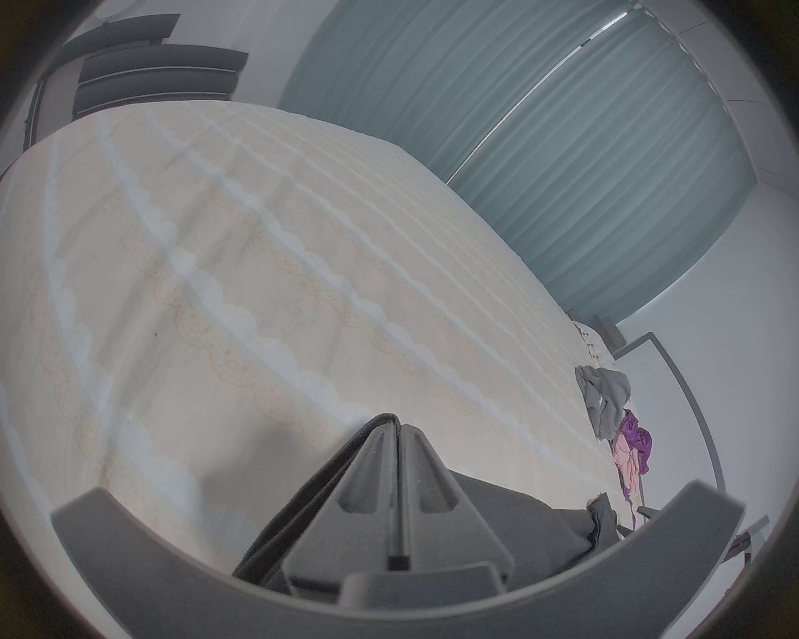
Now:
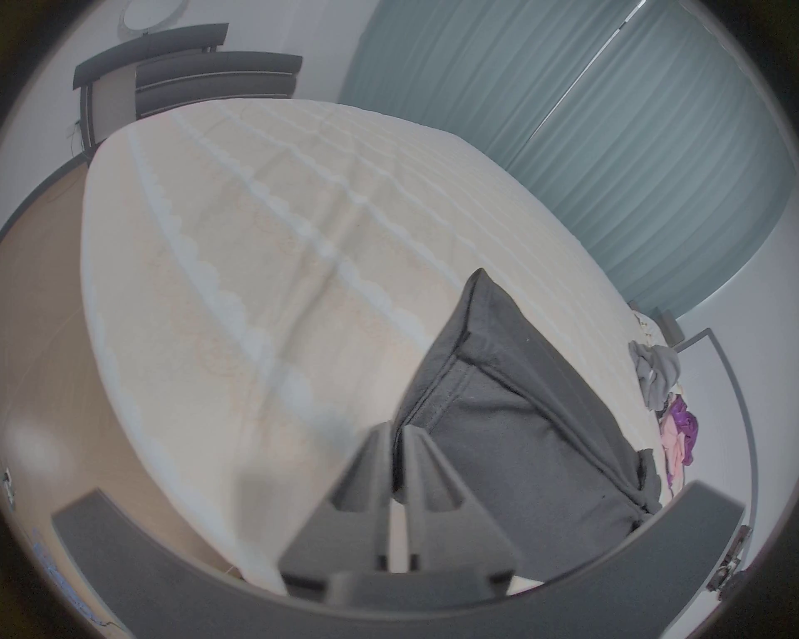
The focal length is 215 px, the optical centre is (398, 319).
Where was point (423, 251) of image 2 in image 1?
[271, 359]
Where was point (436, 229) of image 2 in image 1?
[313, 295]
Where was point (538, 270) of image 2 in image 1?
[477, 320]
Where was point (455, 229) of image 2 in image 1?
[351, 286]
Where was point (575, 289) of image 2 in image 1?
[520, 328]
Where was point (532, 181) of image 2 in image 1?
[473, 195]
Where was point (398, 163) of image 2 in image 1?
[289, 180]
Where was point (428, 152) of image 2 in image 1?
[347, 162]
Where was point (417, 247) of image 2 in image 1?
[262, 351]
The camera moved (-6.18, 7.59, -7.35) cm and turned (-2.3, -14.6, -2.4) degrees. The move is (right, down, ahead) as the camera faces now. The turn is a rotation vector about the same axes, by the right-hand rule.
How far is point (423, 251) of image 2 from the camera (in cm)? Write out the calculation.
Same point in image 1: (271, 359)
Lens distortion: too large to triangulate
Estimated depth ≈ 19.0 cm
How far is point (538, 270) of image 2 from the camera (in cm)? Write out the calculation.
Same point in image 1: (477, 320)
Lens distortion: too large to triangulate
Estimated depth ≈ 30.2 cm
